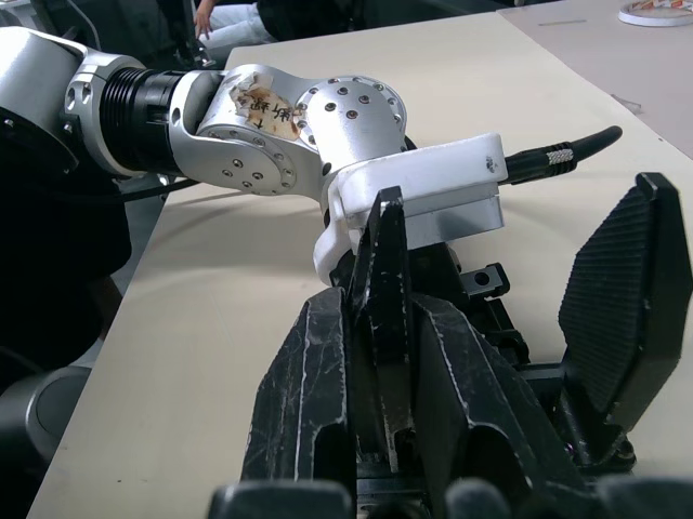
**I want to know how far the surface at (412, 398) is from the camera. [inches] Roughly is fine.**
3

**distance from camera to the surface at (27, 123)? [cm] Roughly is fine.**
22

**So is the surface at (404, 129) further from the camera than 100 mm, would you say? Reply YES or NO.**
YES

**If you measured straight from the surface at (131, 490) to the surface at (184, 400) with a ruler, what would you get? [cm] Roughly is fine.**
4

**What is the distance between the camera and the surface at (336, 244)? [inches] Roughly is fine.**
7

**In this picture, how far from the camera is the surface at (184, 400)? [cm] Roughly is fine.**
20

